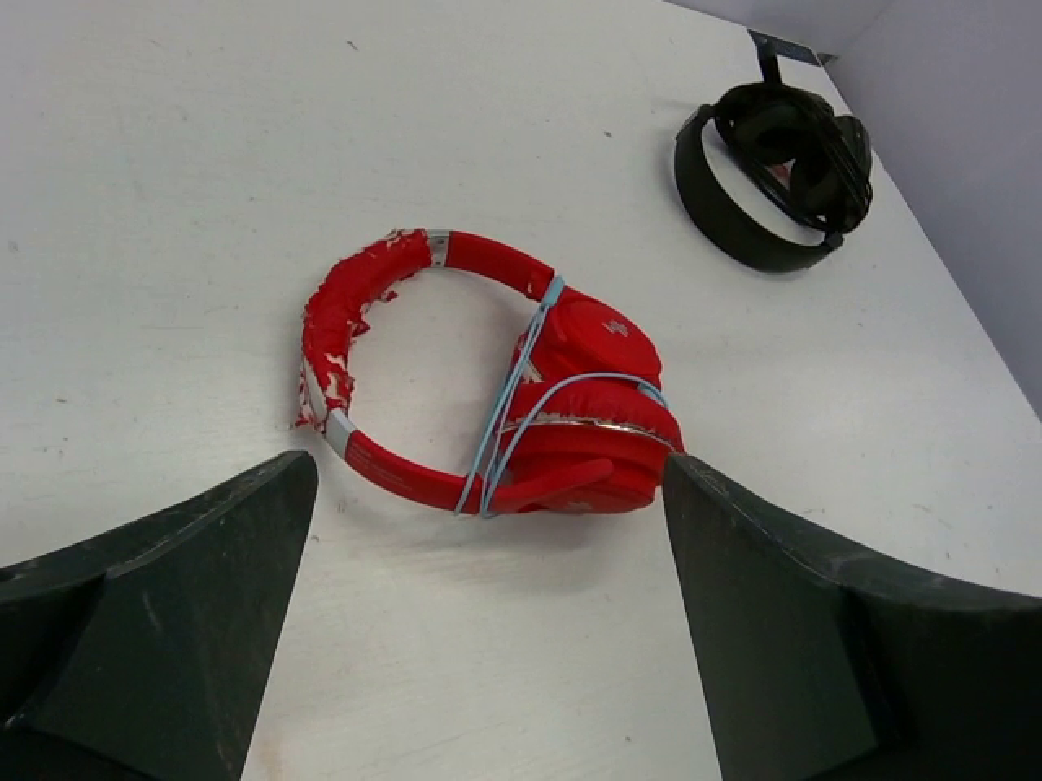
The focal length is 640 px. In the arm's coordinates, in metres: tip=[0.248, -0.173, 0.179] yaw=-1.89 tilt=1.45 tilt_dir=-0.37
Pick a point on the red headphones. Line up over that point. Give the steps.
Red headphones: pixel (583, 443)
Where the gripper would land: (338, 615)
Gap right in the image ≈ 0.082 m
Gap up in the image ≈ 0.067 m
Image right, in the arm's axes = (cos(yaw), sin(yaw)) = (cos(-1.89), sin(-1.89)) = (-0.314, -0.949)
Image up, in the arm's axes = (-sin(yaw), cos(yaw)) = (0.949, -0.314)
Move = gap right × image right + gap up × image up = 0.082 × (-0.314, -0.949) + 0.067 × (0.949, -0.314) = (0.038, -0.099) m
New position = tip + move = (0.248, -0.173) + (0.038, -0.099) = (0.286, -0.272) m
Distance to move = √(0.038² + (-0.099)²) = 0.106 m
Lined up already (within 0.02 m)? 0.106 ≥ 0.02, so no
